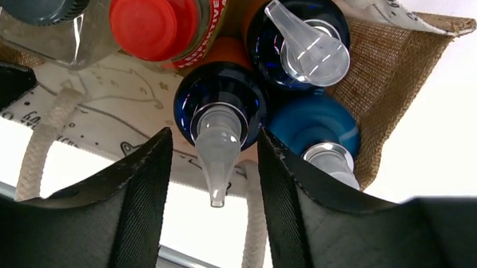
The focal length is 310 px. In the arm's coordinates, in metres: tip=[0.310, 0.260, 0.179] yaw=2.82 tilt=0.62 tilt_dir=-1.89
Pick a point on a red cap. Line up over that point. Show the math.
Red cap: pixel (153, 10)
Where the gripper would land: (213, 131)
Gap right in the picture: about -0.018 m
Gap up in the picture: about 0.056 m
Picture right, in the arm's axes = (cos(yaw), sin(yaw)) = (cos(2.82), sin(2.82)) = (-0.949, 0.316)
Picture up, in the arm's axes = (-sin(yaw), cos(yaw)) = (-0.316, -0.949)
Move = gap right * picture right + gap up * picture up = -0.018 * (-0.949, 0.316) + 0.056 * (-0.316, -0.949) = (-0.001, -0.059) m
Target = tip + move = (0.310, 0.260) + (-0.001, -0.059) = (0.309, 0.201) m
Length of the move = sqrt((-0.001)^2 + (-0.059)^2) = 0.059 m
Lined up before moving (within 0.02 m)? 0.059 >= 0.02, so no
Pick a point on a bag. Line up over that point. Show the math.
Bag: pixel (398, 45)
Where the gripper would land: (213, 131)
Gap right in the picture: about 0.098 m
Gap up in the picture: about 0.039 m
Picture right, in the arm's axes = (cos(yaw), sin(yaw)) = (cos(2.82), sin(2.82)) = (-0.949, 0.316)
Picture up, in the arm's axes = (-sin(yaw), cos(yaw)) = (-0.316, -0.949)
Move = gap right * picture right + gap up * picture up = 0.098 * (-0.949, 0.316) + 0.039 * (-0.316, -0.949) = (-0.105, -0.006) m
Target = tip + move = (0.310, 0.260) + (-0.105, -0.006) = (0.205, 0.254) m
Length of the move = sqrt((-0.105)^2 + (-0.006)^2) = 0.105 m
Lined up before moving (within 0.02 m)? 0.105 >= 0.02, so no
